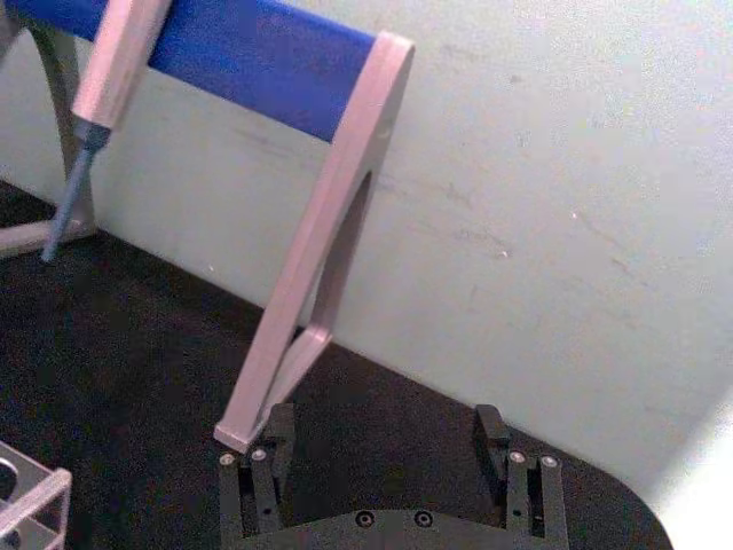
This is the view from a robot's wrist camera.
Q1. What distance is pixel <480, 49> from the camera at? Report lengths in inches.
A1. about 13.8 in

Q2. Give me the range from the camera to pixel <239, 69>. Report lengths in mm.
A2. about 282 mm

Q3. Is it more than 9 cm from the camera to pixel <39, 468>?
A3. yep

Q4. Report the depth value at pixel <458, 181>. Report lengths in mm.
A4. about 386 mm

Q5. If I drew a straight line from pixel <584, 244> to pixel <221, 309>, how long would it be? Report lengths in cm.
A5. about 33.7 cm

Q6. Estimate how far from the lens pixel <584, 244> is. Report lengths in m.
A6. about 0.377 m

